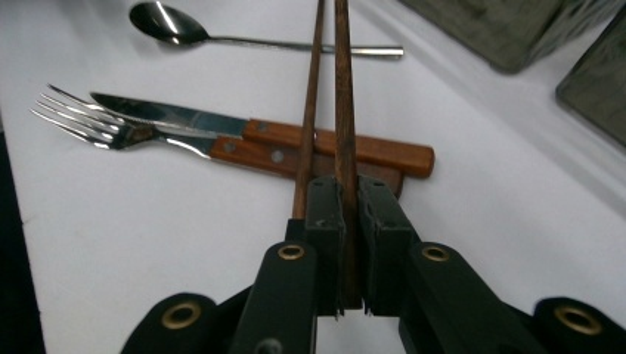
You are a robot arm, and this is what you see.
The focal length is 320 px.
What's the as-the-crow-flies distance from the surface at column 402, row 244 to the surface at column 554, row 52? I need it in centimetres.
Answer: Approximately 19.7 cm.
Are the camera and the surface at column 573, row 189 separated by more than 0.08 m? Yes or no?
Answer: Yes.
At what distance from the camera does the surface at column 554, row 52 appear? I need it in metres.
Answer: Approximately 0.193 m.
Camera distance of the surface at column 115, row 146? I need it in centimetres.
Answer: Approximately 17.9 cm.
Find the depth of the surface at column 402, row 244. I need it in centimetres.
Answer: Approximately 7.3 cm.
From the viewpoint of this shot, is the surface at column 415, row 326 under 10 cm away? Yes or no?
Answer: Yes.
